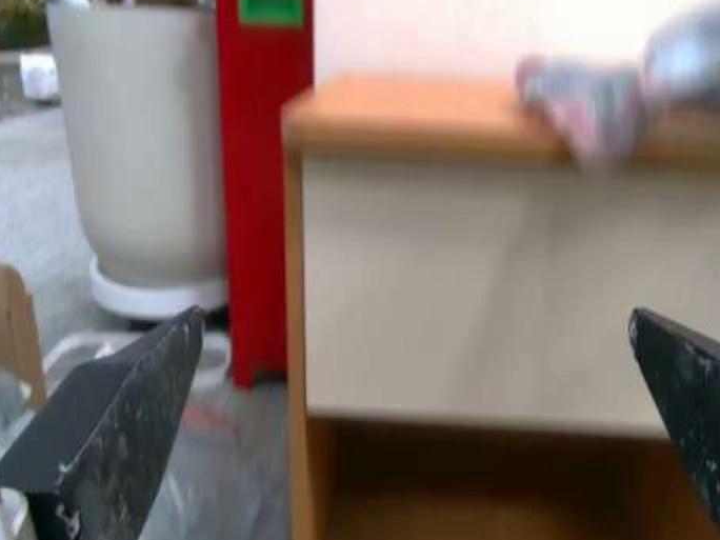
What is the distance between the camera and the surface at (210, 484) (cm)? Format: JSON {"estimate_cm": 49.1}
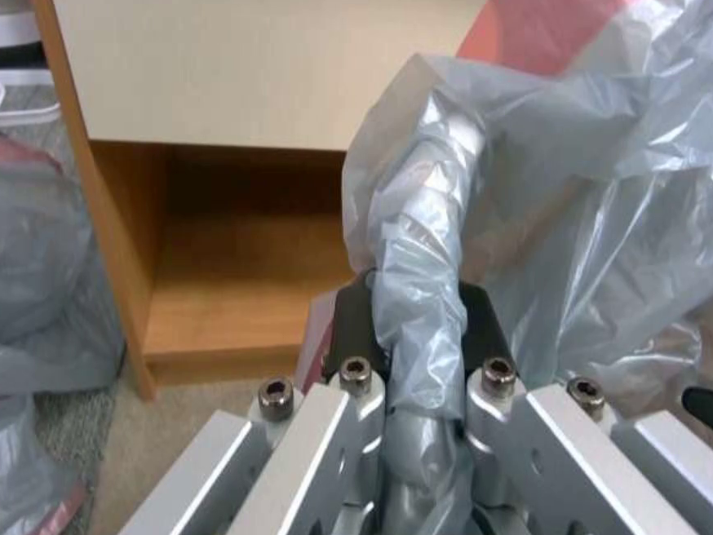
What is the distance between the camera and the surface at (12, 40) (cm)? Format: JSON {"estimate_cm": 78.5}
